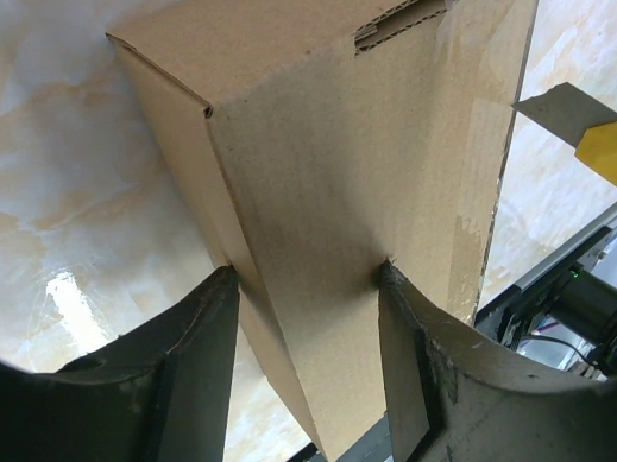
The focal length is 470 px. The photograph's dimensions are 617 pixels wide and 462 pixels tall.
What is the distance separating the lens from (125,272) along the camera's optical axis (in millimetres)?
145

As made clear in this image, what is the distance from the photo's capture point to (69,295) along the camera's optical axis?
0.137m

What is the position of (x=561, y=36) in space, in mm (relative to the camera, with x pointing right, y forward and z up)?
(133, 241, 103)

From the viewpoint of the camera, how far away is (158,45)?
0.304 feet

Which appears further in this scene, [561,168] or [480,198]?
[561,168]

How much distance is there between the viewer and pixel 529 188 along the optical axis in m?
0.328

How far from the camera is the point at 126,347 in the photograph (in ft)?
0.274

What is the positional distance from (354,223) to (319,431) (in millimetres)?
101

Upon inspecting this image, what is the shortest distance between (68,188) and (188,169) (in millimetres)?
35

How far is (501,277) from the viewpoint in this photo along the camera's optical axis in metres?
0.394

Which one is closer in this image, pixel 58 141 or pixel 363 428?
pixel 58 141

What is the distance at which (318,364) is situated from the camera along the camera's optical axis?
147mm

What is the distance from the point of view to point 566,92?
124 mm

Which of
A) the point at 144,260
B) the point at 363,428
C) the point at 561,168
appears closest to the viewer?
the point at 144,260

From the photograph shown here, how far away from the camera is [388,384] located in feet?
0.405

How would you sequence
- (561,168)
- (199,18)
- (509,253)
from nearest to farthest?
(199,18) < (561,168) < (509,253)

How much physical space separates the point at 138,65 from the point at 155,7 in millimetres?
24

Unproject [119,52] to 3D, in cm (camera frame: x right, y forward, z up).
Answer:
(-4.4, 10.5, 4.1)

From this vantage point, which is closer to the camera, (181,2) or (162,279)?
(181,2)

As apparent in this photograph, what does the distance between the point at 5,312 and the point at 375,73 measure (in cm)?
11.6

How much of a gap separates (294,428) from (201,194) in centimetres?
22.3

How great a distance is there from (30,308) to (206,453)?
6.9 cm

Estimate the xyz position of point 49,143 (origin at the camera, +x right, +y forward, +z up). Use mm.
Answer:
(-62, 110, 21)
